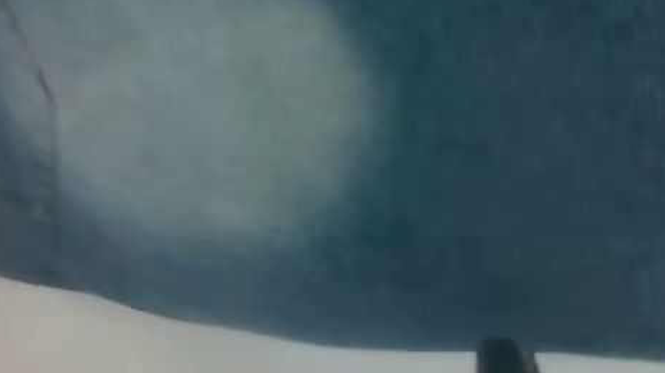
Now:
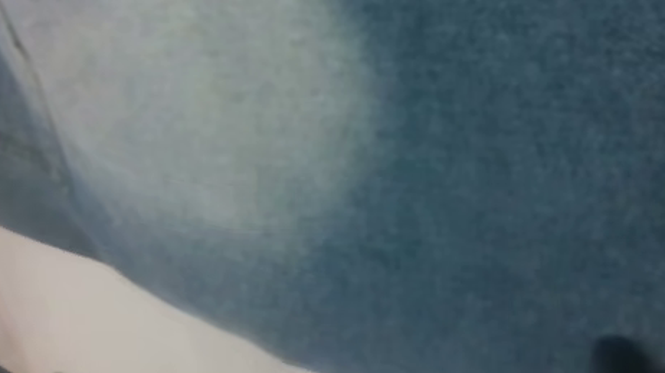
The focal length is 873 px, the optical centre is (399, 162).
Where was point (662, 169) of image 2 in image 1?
[592, 158]
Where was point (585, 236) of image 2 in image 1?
[535, 212]
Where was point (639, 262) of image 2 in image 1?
[575, 227]
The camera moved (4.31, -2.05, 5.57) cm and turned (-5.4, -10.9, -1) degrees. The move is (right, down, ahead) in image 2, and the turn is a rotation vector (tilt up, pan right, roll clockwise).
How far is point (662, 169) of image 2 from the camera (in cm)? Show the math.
In image 1: (592, 158)
Lens distortion: small
With the camera's turn undone = (592, 158) rotated by (5.4, 10.9, 1) degrees = (779, 77)
Shift in x = 779 - 662 = 117 px
Pixels from centre = 779 - 399 = 380 px
Depth = (focal length × move right - pixels from centre × move ahead) / shift = (873 × 4.31 - 380 × 5.57) / 117 = (3762.63 - 2116.6) / 117 = 1646.03 / 117 = 14.1 cm
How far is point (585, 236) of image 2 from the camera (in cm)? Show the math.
In image 1: (535, 212)
Lens distortion: small
With the camera's turn undone = (535, 212) rotated by (5.4, 10.9, 1) degrees = (712, 134)
Shift in x = 712 - 585 = 127 px
Pixels from centre = 712 - 399 = 313 px
Depth = (focal length × move right - pixels from centre × move ahead) / shift = (873 × 4.31 - 313 × 5.57) / 127 = (3762.63 - 1743.41) / 127 = 2019.22 / 127 = 15.9 cm
